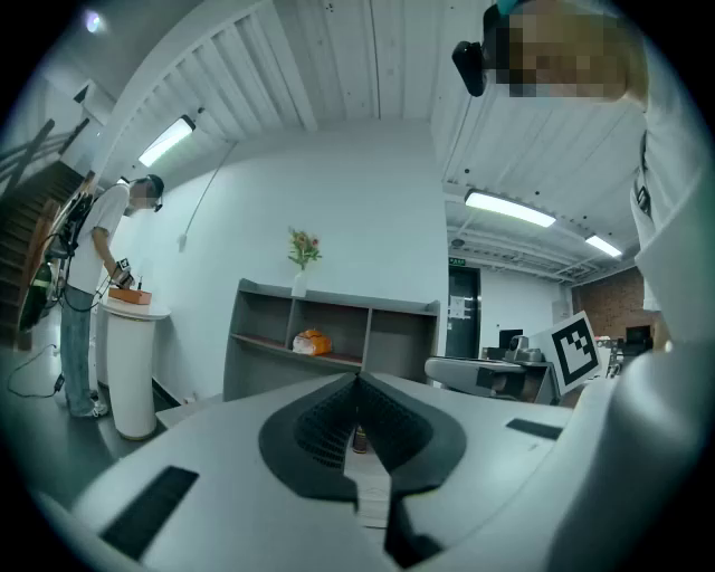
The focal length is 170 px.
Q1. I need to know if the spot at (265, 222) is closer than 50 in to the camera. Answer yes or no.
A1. yes

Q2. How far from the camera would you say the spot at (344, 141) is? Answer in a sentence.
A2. The distance from the camera to the spot at (344, 141) is 1103 mm.

